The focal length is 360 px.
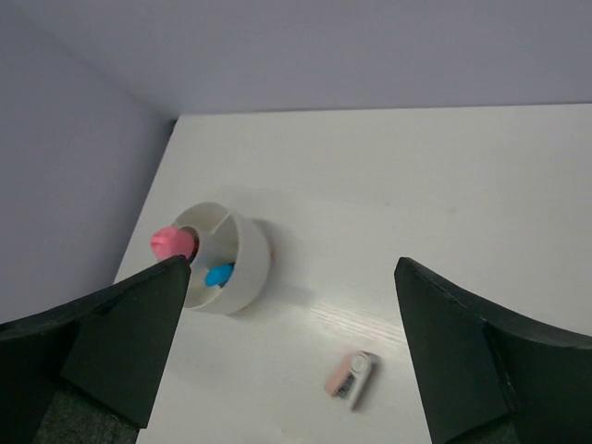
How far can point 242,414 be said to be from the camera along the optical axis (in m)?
0.47

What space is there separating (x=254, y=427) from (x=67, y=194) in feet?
1.67

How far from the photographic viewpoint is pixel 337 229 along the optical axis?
49.1 cm

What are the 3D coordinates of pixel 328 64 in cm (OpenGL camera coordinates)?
(3.3, 20.7, -48.3)

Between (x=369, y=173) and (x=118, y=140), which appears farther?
(x=118, y=140)

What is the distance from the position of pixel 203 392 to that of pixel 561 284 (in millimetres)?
461

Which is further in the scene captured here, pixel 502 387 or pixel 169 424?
pixel 169 424

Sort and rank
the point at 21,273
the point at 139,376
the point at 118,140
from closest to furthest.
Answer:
the point at 139,376 < the point at 21,273 < the point at 118,140

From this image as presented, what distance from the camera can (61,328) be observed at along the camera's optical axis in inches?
3.01

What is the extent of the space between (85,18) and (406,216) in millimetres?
556

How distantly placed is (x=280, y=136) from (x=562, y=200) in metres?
0.40

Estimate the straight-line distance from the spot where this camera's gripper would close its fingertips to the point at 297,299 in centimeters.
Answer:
34.8

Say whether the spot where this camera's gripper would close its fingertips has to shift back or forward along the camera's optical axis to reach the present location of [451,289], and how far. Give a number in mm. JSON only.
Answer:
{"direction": "back", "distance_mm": 42}

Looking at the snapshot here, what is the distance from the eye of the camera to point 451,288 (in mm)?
108

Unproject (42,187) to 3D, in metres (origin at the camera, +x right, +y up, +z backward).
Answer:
(-0.443, 0.054, -0.607)

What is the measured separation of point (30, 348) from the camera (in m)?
0.07

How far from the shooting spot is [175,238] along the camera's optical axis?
417mm

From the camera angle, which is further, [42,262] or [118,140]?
[118,140]

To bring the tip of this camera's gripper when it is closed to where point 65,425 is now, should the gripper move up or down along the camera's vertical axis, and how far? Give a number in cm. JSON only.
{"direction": "down", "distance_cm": 2.5}

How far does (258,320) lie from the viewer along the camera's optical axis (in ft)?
1.65

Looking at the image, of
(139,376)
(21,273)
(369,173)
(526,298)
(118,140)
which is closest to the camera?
(139,376)

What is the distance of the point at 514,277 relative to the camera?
0.38 m

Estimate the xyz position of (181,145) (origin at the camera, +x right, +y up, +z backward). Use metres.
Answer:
(-0.240, 0.144, -0.710)

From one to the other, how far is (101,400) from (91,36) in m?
0.68

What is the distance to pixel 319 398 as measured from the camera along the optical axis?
1.411ft

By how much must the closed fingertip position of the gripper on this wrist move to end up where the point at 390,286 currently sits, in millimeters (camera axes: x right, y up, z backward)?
(109, -61, -284)

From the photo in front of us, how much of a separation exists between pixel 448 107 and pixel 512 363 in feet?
1.55
